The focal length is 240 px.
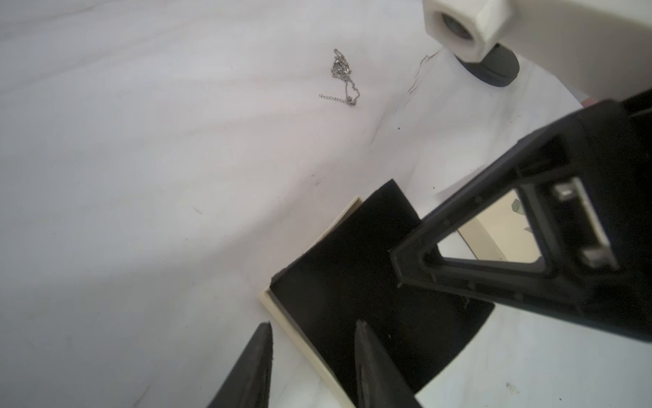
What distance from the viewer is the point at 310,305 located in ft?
0.350

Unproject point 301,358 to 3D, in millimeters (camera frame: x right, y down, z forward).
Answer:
(-15, 87, 148)

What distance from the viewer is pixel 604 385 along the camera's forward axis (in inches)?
8.45

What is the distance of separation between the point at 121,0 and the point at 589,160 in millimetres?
339

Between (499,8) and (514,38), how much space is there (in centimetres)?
1.8

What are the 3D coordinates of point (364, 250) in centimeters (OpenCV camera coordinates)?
(1.7, 2.0, 11.3)

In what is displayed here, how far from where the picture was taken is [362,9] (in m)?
0.339

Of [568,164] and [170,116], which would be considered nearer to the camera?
[568,164]

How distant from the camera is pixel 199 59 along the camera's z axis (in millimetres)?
213

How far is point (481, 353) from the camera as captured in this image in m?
0.189

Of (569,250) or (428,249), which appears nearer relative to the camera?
(569,250)

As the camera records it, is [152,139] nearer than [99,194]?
No

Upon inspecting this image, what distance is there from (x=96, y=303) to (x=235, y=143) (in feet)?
0.411

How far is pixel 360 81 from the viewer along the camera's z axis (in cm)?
27.3

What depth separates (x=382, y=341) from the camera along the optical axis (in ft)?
0.353

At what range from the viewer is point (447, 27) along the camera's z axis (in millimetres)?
100

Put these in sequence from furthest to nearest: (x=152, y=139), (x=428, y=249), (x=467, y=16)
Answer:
(x=152, y=139) > (x=428, y=249) > (x=467, y=16)

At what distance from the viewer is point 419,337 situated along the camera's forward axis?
0.358 ft

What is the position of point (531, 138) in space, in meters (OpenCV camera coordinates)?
(0.070, -0.021, 0.086)

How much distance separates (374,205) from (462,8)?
0.075 meters

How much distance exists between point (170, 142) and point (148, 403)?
147mm

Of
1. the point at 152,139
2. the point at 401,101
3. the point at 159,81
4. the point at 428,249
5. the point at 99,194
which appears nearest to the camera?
the point at 428,249

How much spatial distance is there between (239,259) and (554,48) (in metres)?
0.175
